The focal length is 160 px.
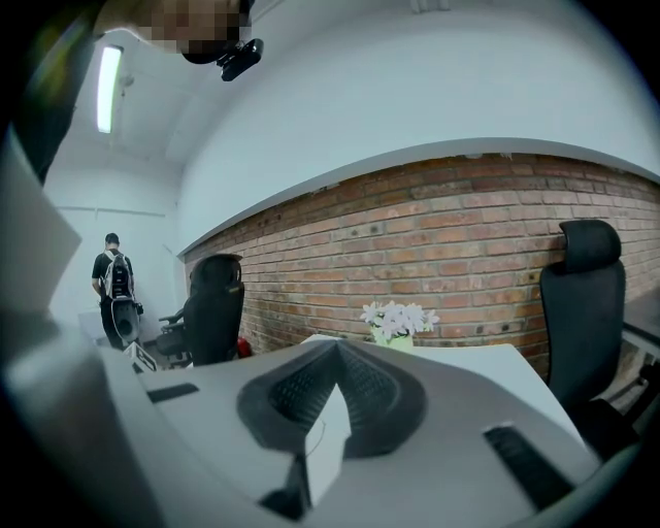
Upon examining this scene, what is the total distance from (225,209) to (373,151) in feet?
3.257

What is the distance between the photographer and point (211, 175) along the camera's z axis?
3.423 ft

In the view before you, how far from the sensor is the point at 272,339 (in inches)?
36.45

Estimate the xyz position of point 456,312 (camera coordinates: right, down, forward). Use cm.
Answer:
(44.7, 18.9, 47.4)

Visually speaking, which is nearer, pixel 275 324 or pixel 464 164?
pixel 464 164

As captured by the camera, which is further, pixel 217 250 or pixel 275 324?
pixel 217 250

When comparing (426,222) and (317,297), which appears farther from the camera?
(317,297)

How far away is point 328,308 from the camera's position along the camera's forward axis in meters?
0.723

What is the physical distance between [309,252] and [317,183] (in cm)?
32.7

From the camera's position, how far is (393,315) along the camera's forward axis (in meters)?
0.420

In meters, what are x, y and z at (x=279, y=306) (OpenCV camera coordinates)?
(-0.329, 0.268, 0.879)

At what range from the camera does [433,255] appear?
1.687ft

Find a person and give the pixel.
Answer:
(110,277)

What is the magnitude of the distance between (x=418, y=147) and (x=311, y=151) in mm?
423

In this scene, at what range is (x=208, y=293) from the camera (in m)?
0.532

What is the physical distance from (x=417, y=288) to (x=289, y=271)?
2.083 feet

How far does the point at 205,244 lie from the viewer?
1.460 metres

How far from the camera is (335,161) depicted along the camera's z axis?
53.2cm
